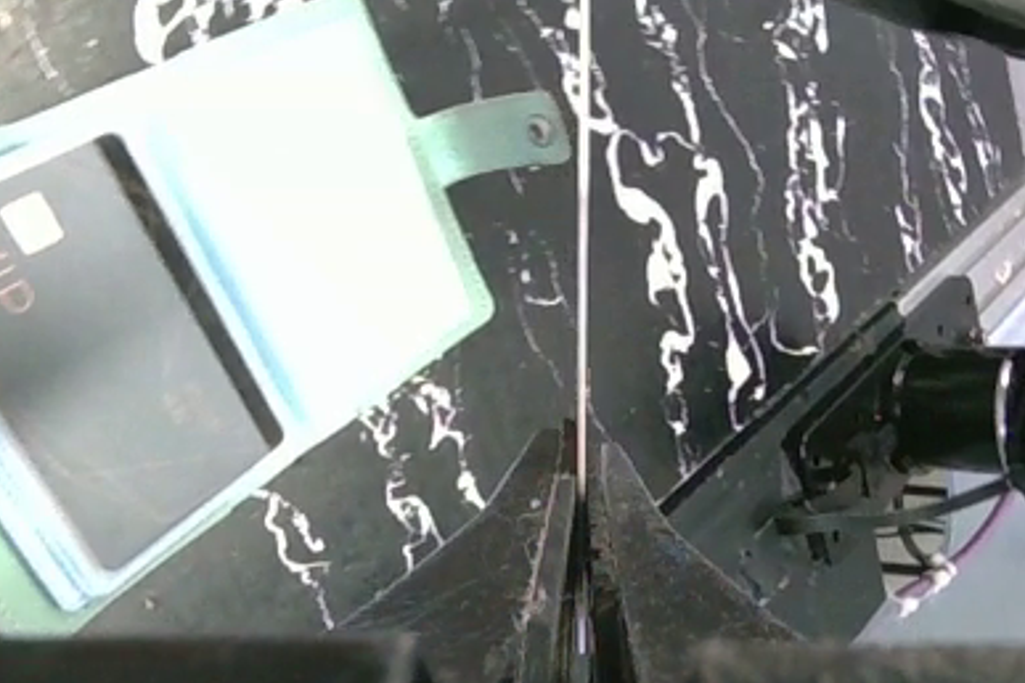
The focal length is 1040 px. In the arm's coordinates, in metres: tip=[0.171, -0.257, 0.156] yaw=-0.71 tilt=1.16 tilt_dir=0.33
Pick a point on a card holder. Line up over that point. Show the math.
Card holder: at (207, 258)
Going straight down, the gripper lands at: (149, 429)
Error right in the picture ≈ 0.013 m
Error up in the picture ≈ 0.040 m
Picture right, in the arm's axes = (cos(yaw), sin(yaw)) = (cos(-0.71), sin(-0.71)) = (0.758, -0.652)
Picture up, in the arm's axes = (-sin(yaw), cos(yaw)) = (0.652, 0.758)
Move = error right × picture right + error up × picture up = 0.013 × (0.758, -0.652) + 0.040 × (0.652, 0.758) = (0.036, 0.022) m
New position = tip + move = (0.171, -0.257) + (0.036, 0.022) = (0.207, -0.235) m
Distance to move = √(0.036² + 0.022²) = 0.042 m
Lined up to begin with (within 0.02 m)? 0.042 ≥ 0.02, so no
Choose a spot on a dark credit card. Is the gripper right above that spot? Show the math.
Dark credit card: at (56, 279)
Going straight down, the gripper lands at: (149, 429)
Error right in the picture ≈ -0.022 m
Error up in the picture ≈ 0.033 m
Picture right, in the arm's axes = (cos(yaw), sin(yaw)) = (cos(-0.71), sin(-0.71)) = (0.758, -0.652)
Picture up, in the arm's axes = (-sin(yaw), cos(yaw)) = (0.652, 0.758)
Move = error right × picture right + error up × picture up = -0.022 × (0.758, -0.652) + 0.033 × (0.652, 0.758) = (0.005, 0.039) m
New position = tip + move = (0.171, -0.257) + (0.005, 0.039) = (0.176, -0.218) m
Distance to move = √(0.005² + 0.039²) = 0.039 m
Lined up (within 0.02 m)? 0.039 ≥ 0.02, so no
